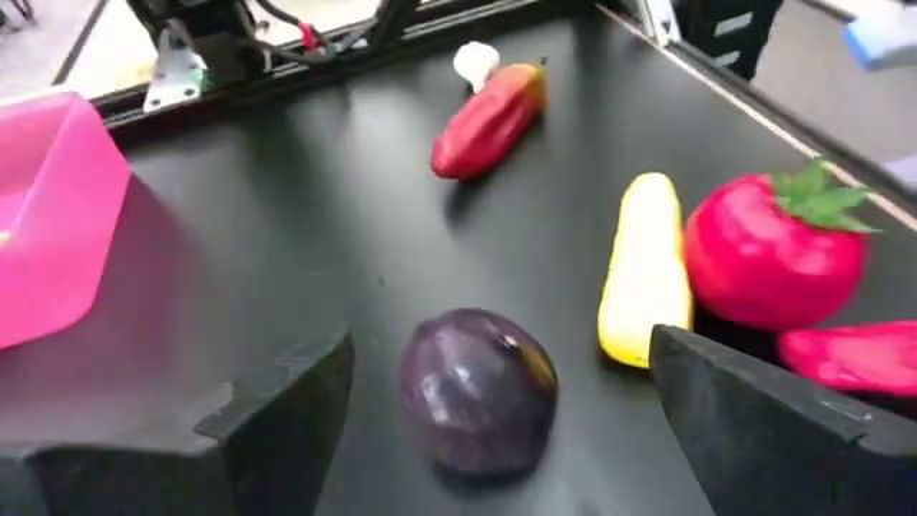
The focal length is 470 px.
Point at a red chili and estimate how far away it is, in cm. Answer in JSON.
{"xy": [487, 121], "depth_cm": 32.3}
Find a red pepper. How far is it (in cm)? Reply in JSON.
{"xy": [863, 357], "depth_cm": 17.7}
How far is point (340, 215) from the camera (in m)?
0.32
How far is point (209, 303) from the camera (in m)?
0.28
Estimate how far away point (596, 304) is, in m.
0.25
